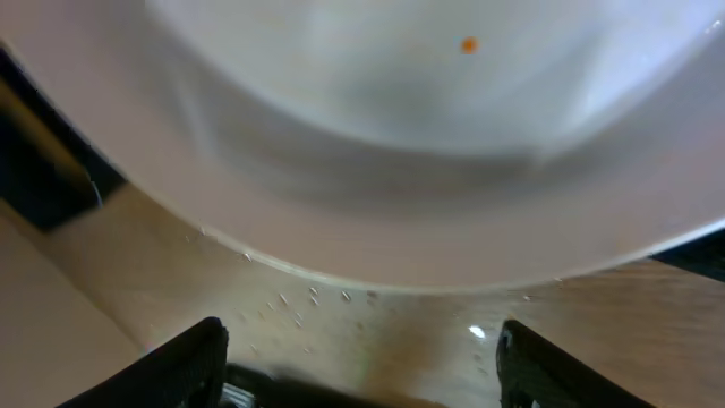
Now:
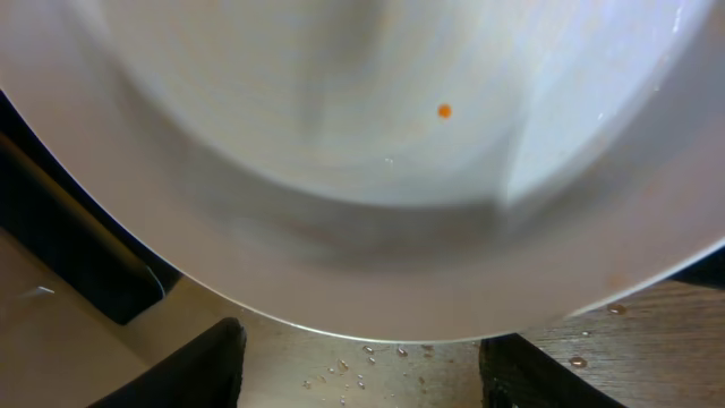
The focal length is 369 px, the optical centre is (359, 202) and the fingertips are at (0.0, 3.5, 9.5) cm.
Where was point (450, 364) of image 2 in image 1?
[390, 312]
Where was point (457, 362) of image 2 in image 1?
[397, 311]
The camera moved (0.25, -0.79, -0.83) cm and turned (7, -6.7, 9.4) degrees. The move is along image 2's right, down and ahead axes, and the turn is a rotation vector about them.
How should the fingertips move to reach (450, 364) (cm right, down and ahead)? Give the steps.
Same point in image 1: (390, 312)
Lens distortion: small
Corrected for the turn = (390, 312) rotated by (-7, 6.7, -9.4) degrees = (459, 355)
Disparity in x = 459 − 450 = 9 px, too small to triangulate
Depth by eye ≈ 18.2 cm
Right of the camera = (x − centre x) × depth / focal length = (450 − 359) × 18.2 / 369 = 4.5 cm
Down from the camera = (y − centre y) × depth / focal length = (364 − 202) × 18.2 / 369 = 8.0 cm
From the fingertips = (right, down, depth) − fingertips = (4.5, 8.0, 18.2) − (0.0, 3.5, 9.5) = (4.5, 4.5, 8.7) cm
Between the fingers? no
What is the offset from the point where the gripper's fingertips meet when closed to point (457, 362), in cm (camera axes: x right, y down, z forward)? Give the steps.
Same point in image 1: (397, 311)
Lens distortion: small
Corrected for the turn = (397, 311) rotated by (-7, 6.7, -9.4) degrees = (466, 353)
Disparity in x = 466 − 457 = 9 px, too small to triangulate
Depth by eye ≈ 17.8 cm
Right of the camera = (x − centre x) × depth / focal length = (457 − 359) × 17.8 / 369 = 4.7 cm
Down from the camera = (y − centre y) × depth / focal length = (362 − 202) × 17.8 / 369 = 7.7 cm
From the fingertips = (right, down, depth) − fingertips = (4.7, 7.7, 17.8) − (0.0, 3.5, 9.5) = (4.7, 4.2, 8.3) cm
Between the fingers? no
